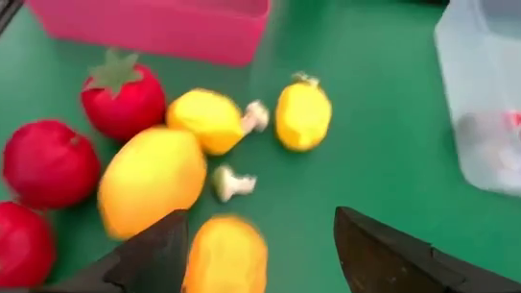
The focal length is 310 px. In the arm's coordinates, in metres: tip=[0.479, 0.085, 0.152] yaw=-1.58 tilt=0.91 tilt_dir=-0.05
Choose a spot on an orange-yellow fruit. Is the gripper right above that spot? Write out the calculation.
Orange-yellow fruit: pixel (225, 274)
Spot straight below the gripper: (233, 288)
Gap right in the picture ≈ -0.005 m
Gap up in the picture ≈ 0.008 m
Picture right, in the arm's axes = (cos(yaw), sin(yaw)) = (cos(-1.58), sin(-1.58)) = (-0.009, -1.000)
Picture up, in the arm's axes = (-sin(yaw), cos(yaw)) = (1.000, -0.009)
Move = gap right × picture right + gap up × picture up = -0.005 × (-0.009, -1.000) + 0.008 × (1.000, -0.009) = (0.008, 0.005) m
New position = tip + move = (0.479, 0.085) + (0.008, 0.005) = (0.487, 0.090) m
Distance to move = √(0.008² + 0.005²) = 0.009 m
Lined up (within 0.02 m)? 0.009 < 0.02, so yes
